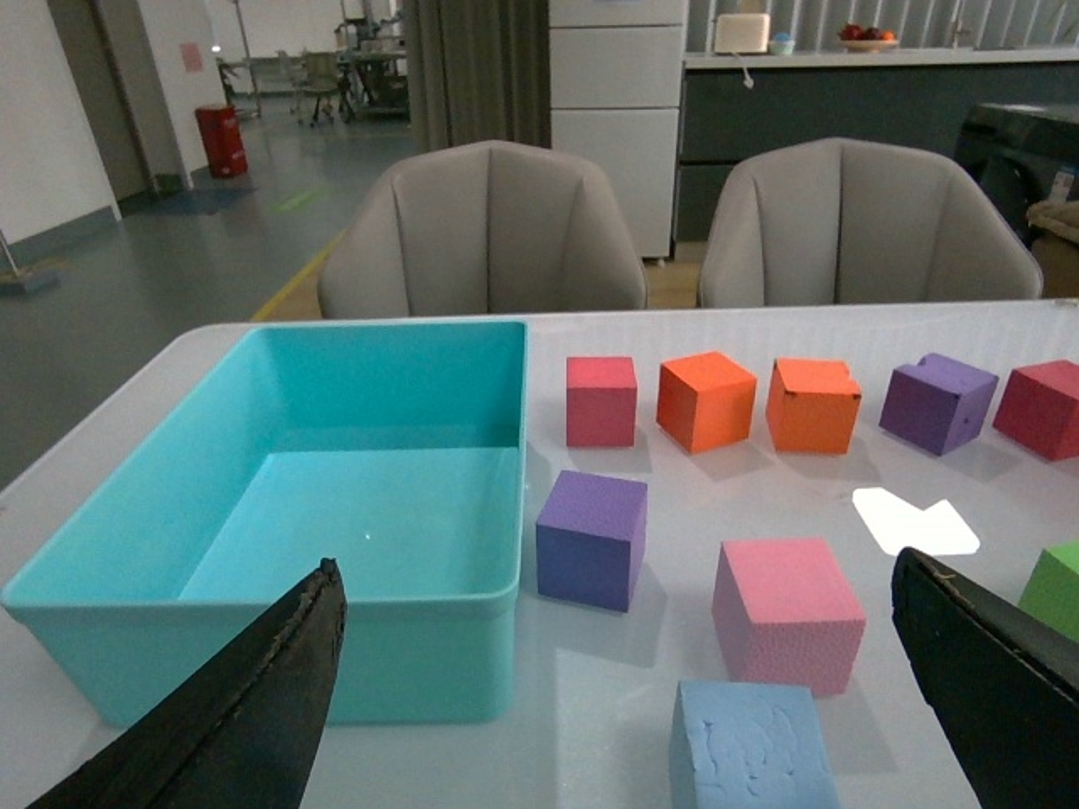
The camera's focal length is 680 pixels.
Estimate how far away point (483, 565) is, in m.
0.462
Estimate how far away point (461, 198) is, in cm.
103.7
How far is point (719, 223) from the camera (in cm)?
100.1
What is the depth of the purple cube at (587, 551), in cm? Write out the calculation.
True size ≈ 8.1 cm
Edges: (579, 602), (600, 476)
Apparent size = √((600 - 579)² + (602 - 476)²) = 128 px
Distance = focal length × true size / apparent size = 680 × 8.1 / 128 = 43.0 cm
